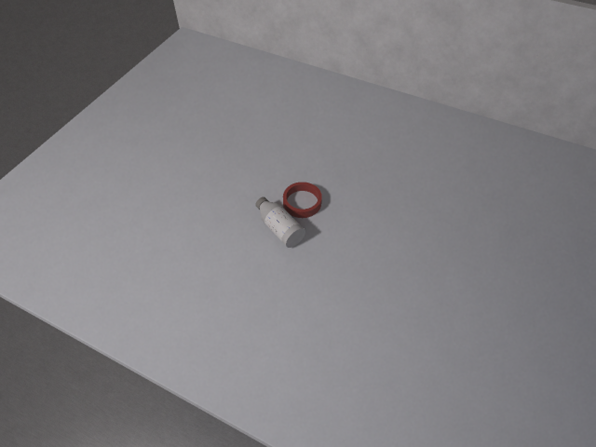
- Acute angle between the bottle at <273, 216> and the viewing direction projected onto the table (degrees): 38
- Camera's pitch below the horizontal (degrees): 53
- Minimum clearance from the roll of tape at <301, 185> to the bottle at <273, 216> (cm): 1.5
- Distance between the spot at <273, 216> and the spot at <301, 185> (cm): 13.7
